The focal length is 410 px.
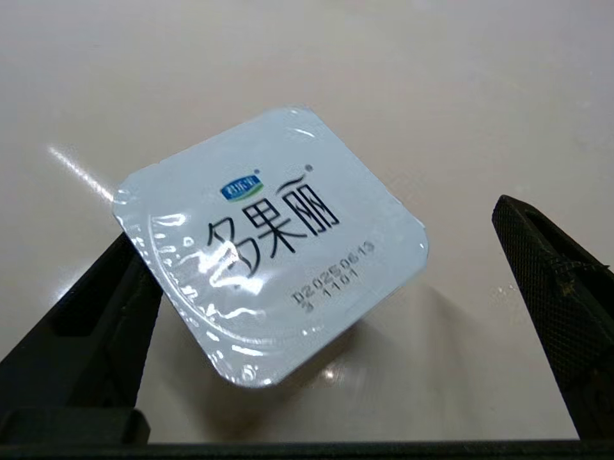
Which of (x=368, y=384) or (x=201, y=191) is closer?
(x=201, y=191)

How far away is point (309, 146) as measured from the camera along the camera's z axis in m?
0.12

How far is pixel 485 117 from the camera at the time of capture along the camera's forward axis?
8.86 inches

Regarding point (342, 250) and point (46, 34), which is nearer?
point (342, 250)

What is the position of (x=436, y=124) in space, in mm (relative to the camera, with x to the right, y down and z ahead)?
(68, -56, 219)

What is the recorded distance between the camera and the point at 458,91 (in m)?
0.23

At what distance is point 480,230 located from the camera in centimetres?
18.9

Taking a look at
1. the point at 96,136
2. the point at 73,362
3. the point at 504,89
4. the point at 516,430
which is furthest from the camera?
the point at 504,89

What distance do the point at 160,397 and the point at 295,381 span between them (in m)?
0.05

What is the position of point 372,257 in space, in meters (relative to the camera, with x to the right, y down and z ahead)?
(0.017, 0.007, 0.108)

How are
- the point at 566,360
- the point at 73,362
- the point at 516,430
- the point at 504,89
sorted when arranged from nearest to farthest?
the point at 73,362
the point at 566,360
the point at 516,430
the point at 504,89

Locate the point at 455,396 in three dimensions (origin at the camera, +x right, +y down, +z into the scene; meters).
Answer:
(0.055, 0.061, 0.152)

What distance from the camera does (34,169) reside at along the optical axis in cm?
18.5

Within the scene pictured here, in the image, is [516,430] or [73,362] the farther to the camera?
[516,430]

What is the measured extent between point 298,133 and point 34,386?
0.09m

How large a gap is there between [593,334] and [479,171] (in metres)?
0.14

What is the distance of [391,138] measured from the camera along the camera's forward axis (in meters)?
0.21

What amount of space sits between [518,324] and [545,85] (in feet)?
0.51

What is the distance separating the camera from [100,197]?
0.18 m

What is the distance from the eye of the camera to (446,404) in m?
0.15

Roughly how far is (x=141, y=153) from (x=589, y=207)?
0.709 feet

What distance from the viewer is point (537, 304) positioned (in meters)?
0.10
